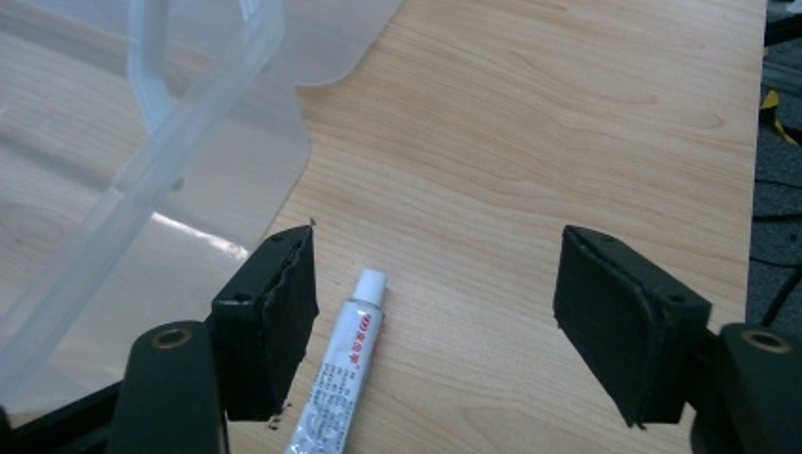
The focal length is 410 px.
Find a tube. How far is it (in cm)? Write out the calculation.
Position in the image: (343, 369)
Edges: (323, 358), (365, 375)
Size in the image = √((365 − 323)² + (375 − 358)²) = 45 px
True size ≈ 2.0 cm
Depth = focal length × true size ÷ size in the image = 410 × 2.0 ÷ 45 = 18.2 cm
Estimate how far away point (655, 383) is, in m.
0.07
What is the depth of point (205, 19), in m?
0.28
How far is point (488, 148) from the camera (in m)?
0.24
